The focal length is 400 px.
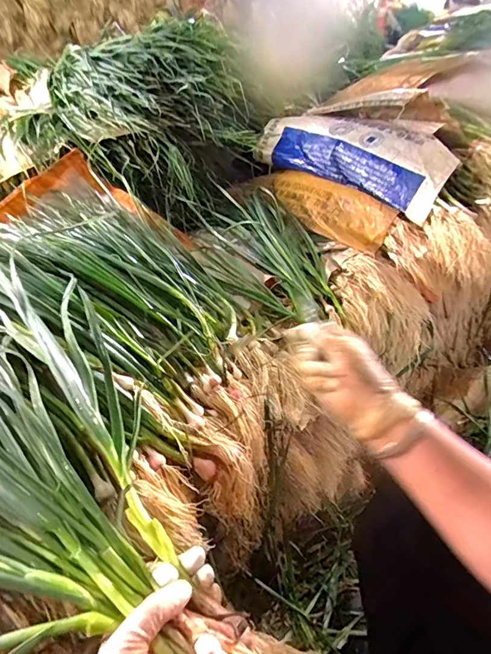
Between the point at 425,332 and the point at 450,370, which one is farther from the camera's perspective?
the point at 450,370

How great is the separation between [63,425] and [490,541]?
427mm

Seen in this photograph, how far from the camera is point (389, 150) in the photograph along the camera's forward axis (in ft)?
3.060

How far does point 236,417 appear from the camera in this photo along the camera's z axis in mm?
527

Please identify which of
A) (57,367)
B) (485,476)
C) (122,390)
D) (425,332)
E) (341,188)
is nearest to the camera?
(485,476)

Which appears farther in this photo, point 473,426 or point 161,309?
point 473,426

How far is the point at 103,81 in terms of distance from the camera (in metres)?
1.056

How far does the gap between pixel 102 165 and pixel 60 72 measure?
51.2 cm

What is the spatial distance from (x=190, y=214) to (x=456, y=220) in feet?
1.996

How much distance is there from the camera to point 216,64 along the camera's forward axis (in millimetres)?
1093

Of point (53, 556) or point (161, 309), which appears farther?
point (161, 309)

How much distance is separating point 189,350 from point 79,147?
25.97 inches

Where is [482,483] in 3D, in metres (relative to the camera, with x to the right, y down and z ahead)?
(0.202, 0.134, 0.343)

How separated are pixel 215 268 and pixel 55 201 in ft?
1.358

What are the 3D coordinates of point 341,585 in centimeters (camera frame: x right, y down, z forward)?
(18.0, 48.5, 75.3)

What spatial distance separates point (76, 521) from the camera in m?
0.328

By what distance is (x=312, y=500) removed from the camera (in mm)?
670

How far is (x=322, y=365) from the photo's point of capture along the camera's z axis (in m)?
0.413

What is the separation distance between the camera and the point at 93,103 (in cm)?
109.2

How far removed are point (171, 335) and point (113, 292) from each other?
0.128m

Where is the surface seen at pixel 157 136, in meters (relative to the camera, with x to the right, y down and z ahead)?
(-0.228, -0.496, 1.044)

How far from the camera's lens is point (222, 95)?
110.6 centimetres

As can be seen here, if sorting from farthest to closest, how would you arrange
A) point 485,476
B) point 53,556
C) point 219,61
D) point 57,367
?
point 219,61, point 57,367, point 485,476, point 53,556
